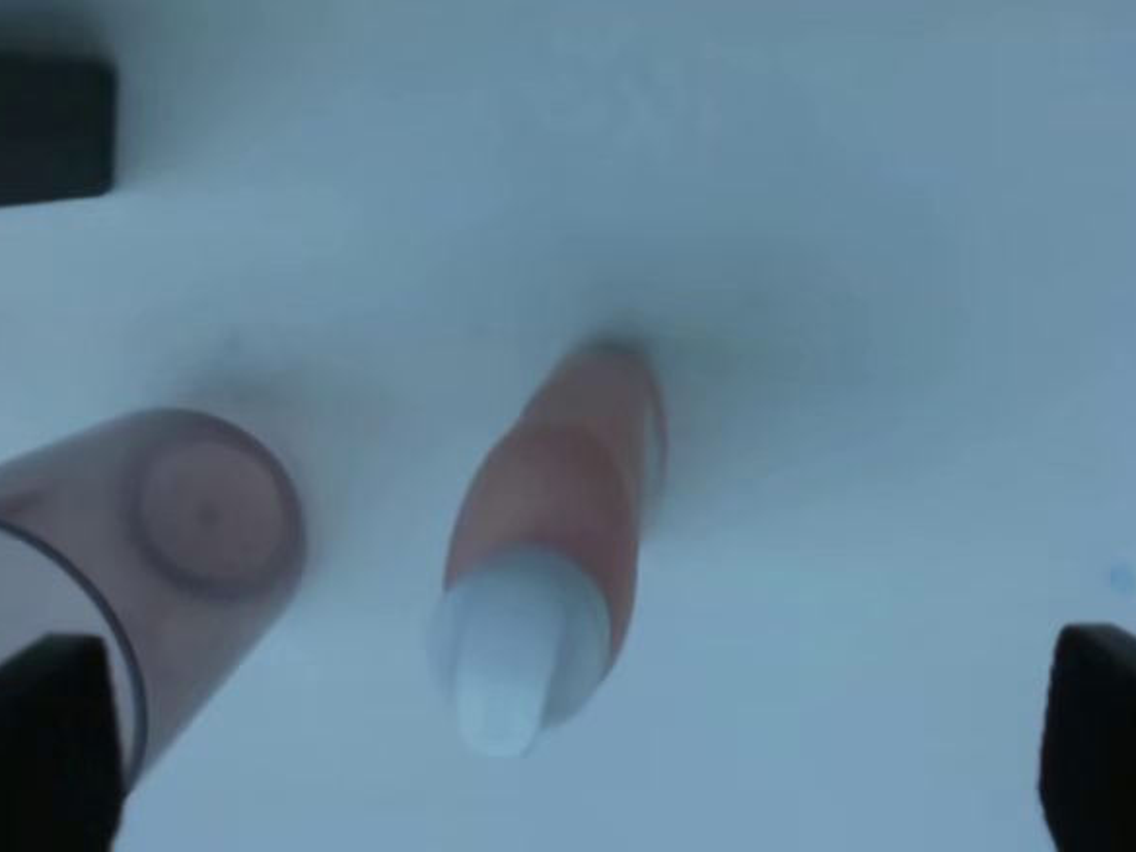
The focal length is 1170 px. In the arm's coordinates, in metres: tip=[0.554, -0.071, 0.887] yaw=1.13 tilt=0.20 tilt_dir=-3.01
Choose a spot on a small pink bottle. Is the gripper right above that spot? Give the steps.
Small pink bottle: pixel (535, 609)
Going straight down, the gripper lands at: (629, 461)
Gap right in the image: about -0.011 m
Gap up in the image: about -0.009 m
Image right, in the arm's axes = (cos(yaw), sin(yaw)) = (cos(1.13), sin(1.13)) = (0.427, 0.904)
Image up, in the arm's axes = (-sin(yaw), cos(yaw)) = (-0.904, 0.427)
Move = gap right * image right + gap up * image up = -0.011 * (0.427, 0.904) + (-0.009) * (-0.904, 0.427) = (0.003, -0.014) m
Target = tip + move = (0.554, -0.071) + (0.003, -0.014) = (0.557, -0.085) m
Length of the move = sqrt(0.003^2 + (-0.014)^2) = 0.014 m
Lined up (within 0.02 m)? 0.014 < 0.02, so yes
